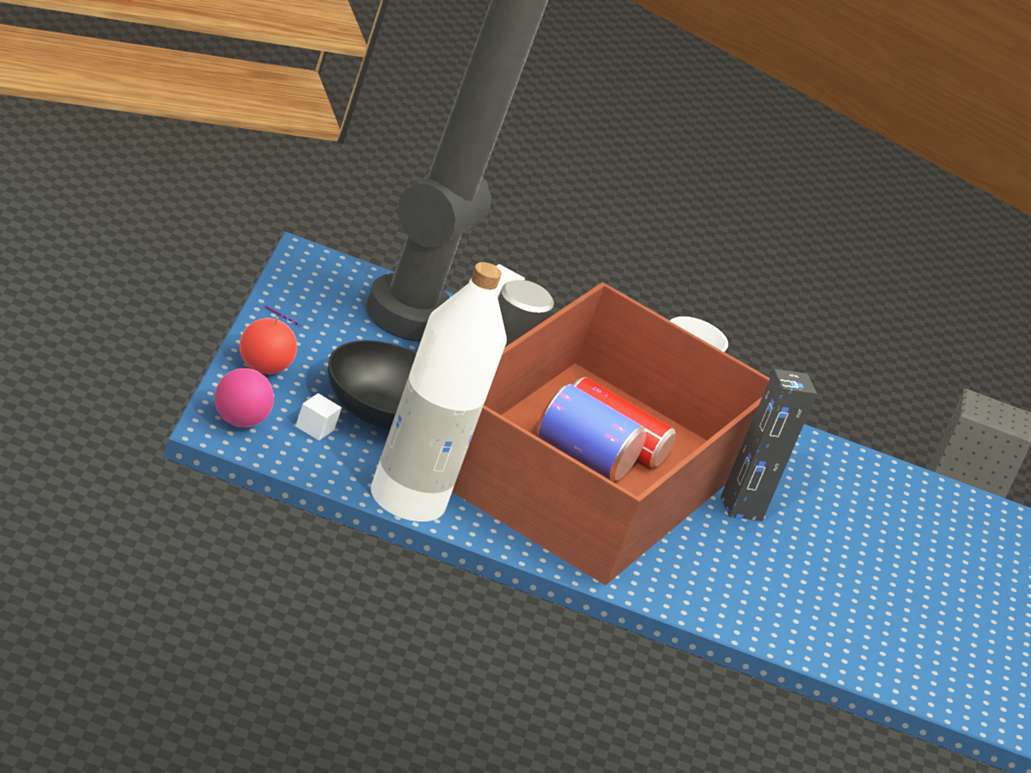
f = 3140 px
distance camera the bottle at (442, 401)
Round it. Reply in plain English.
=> Close to 11 ft.
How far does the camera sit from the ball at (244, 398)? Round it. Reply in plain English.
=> Roughly 12 ft from the viewpoint.
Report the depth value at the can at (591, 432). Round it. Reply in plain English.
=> Looks like 12 ft.
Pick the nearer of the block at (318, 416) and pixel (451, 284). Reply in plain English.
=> The block at (318, 416) is nearer.
